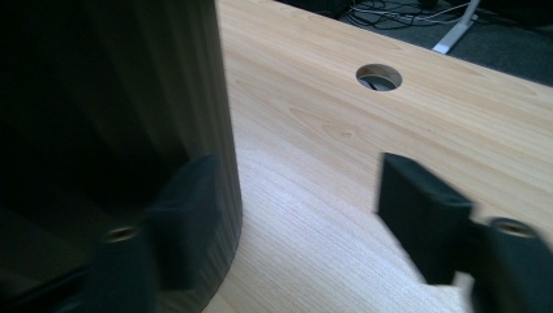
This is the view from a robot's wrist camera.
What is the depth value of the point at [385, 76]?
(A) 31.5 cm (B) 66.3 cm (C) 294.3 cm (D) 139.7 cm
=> (A) 31.5 cm
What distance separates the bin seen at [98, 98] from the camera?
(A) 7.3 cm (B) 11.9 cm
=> (A) 7.3 cm
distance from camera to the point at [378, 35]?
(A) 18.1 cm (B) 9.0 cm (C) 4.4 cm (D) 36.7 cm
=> (D) 36.7 cm
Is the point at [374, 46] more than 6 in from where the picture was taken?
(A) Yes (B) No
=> (A) Yes
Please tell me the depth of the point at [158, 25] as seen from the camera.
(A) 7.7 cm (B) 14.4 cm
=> (A) 7.7 cm
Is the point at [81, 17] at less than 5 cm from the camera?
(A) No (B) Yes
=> (A) No
